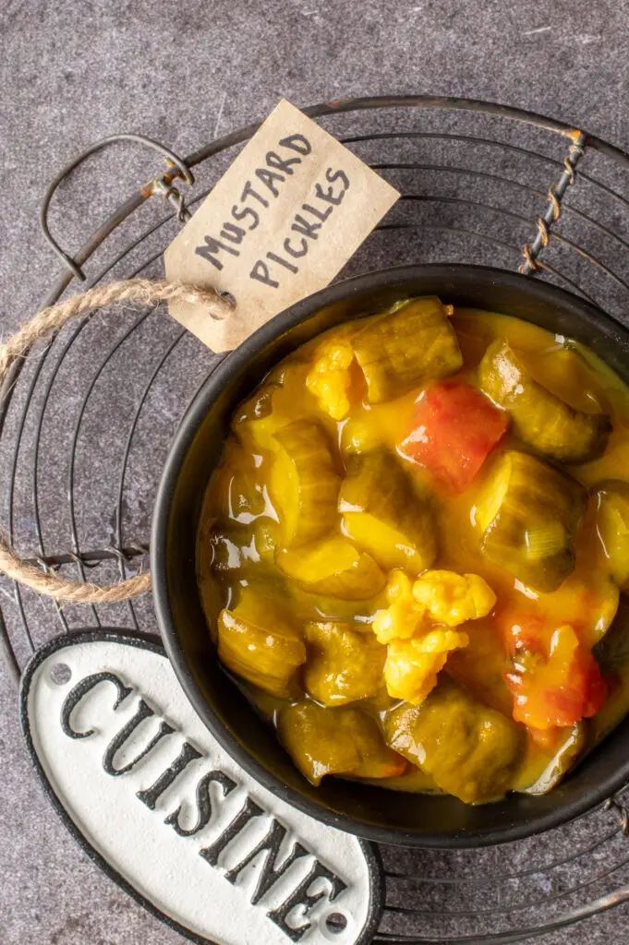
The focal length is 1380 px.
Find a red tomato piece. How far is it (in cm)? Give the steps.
Pixel: (454, 432)
Edge pixels: (440, 481), (467, 384)
Size in the image = √((467 - 440)² + (481 - 384)²) = 101 px
Actual size ≈ 2.5 cm
Depth = focal length × actual size / size in the image = 1380 × 2.5 / 101 = 34.2 cm
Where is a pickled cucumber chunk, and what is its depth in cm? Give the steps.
Pixel: (531, 520)
Edge pixels: (512, 449), (548, 590)
Size in the image = √((548 - 512)² + (590 - 449)²) = 146 px
Actual size ≈ 3.6 cm
Depth = focal length × actual size / size in the image = 1380 × 3.6 / 146 = 34.0 cm
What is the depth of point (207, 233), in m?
0.39
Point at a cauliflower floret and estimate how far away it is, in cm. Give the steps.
Pixel: (453, 596)
Edge pixels: (413, 590), (494, 603)
Size in the image = √((494 - 413)² + (603 - 590)²) = 82 px
Actual size ≈ 2.0 cm
Depth = focal length × actual size / size in the image = 1380 × 2.0 / 82 = 33.7 cm
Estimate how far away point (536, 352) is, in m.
0.36
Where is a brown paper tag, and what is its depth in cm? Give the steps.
Pixel: (276, 225)
Edge pixels: (187, 327), (344, 148)
Size in the image = √((344 - 187)² + (327 - 148)²) = 238 px
Actual size ≈ 6.7 cm
Depth = focal length × actual size / size in the image = 1380 × 6.7 / 238 = 38.8 cm
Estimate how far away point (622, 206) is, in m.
0.41
